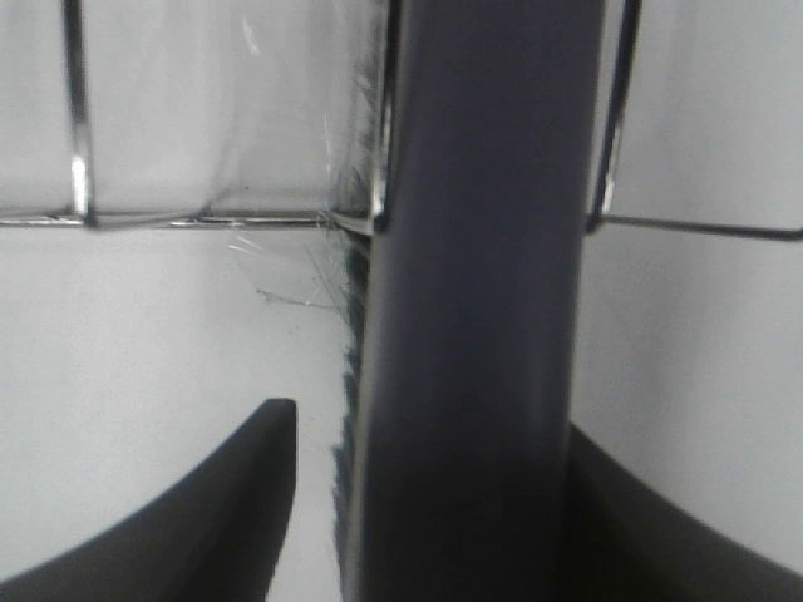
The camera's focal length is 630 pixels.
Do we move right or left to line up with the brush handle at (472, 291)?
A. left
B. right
B.
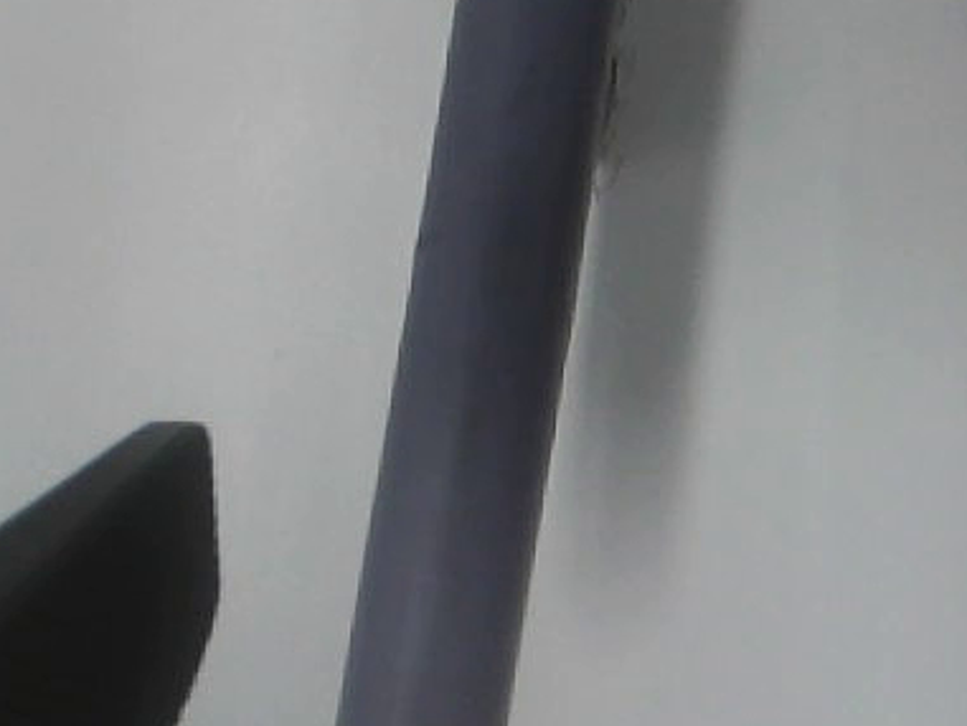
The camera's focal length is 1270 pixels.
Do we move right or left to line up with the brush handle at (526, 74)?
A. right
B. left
B.
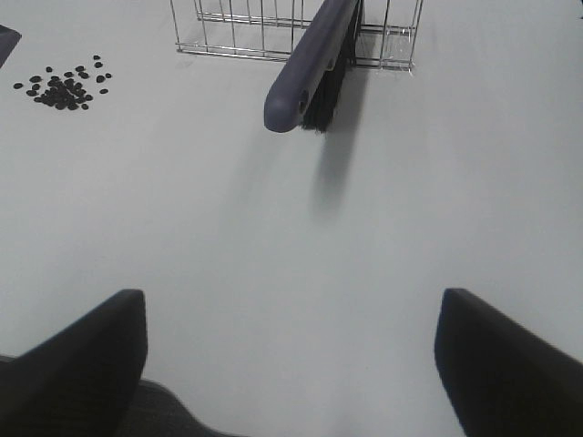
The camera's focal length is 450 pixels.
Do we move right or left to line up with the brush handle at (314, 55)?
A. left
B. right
B.
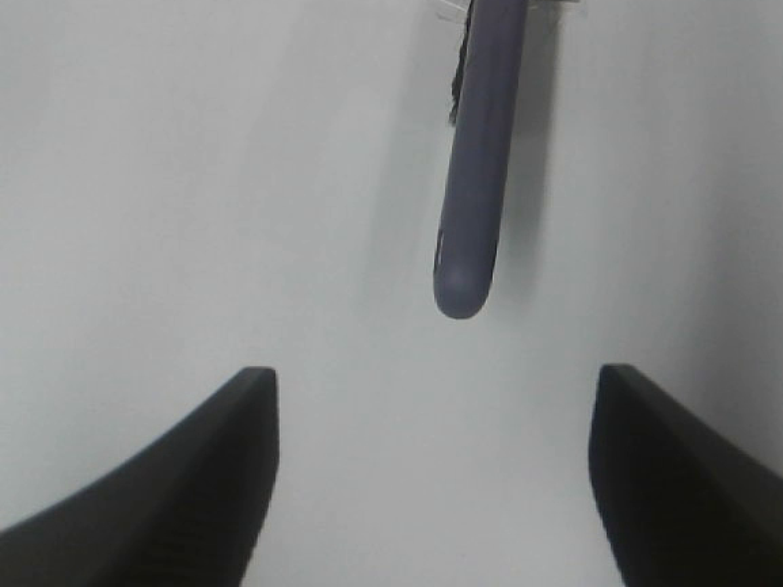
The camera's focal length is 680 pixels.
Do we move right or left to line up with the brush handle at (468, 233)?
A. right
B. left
A.
